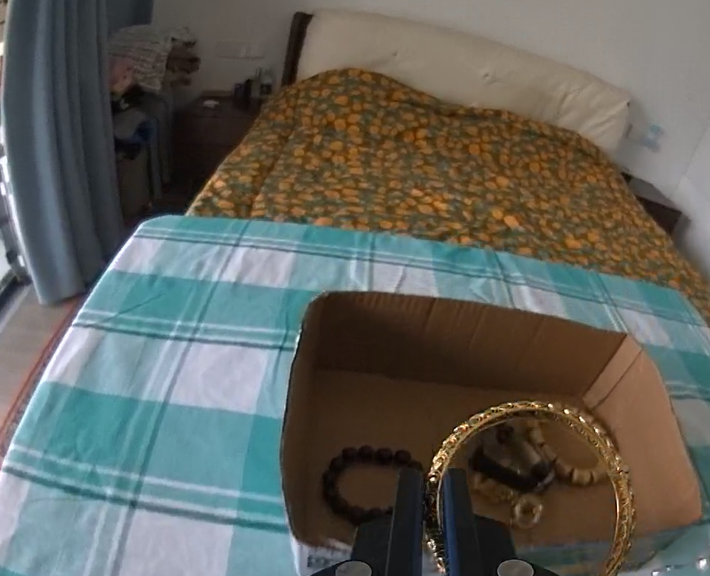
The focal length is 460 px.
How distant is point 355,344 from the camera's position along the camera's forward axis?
0.38m

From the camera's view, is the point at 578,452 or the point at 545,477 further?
the point at 578,452

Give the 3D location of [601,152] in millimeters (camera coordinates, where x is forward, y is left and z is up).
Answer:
(2001, -1198, 739)

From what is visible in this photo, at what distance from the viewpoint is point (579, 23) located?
6.006 feet

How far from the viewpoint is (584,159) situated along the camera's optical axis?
1.93 m

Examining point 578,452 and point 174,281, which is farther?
point 174,281

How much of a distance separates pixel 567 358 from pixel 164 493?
36.3 centimetres

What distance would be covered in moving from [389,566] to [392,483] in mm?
261

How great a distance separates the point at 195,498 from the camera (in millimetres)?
290

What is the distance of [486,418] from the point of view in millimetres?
136

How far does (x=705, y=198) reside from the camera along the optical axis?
2.02 metres

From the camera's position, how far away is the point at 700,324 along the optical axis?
57.9cm

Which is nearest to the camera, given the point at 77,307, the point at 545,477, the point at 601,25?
the point at 545,477

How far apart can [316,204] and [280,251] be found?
0.75m

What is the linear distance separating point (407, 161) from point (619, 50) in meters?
1.43

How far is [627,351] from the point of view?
361 millimetres

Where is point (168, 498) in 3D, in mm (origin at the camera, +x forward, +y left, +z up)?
(286, 141, -144)

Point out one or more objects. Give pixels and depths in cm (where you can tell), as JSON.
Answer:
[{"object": "gold bangle", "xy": [609, 467]}, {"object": "open cardboard box", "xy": [469, 327], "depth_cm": 36.9}]
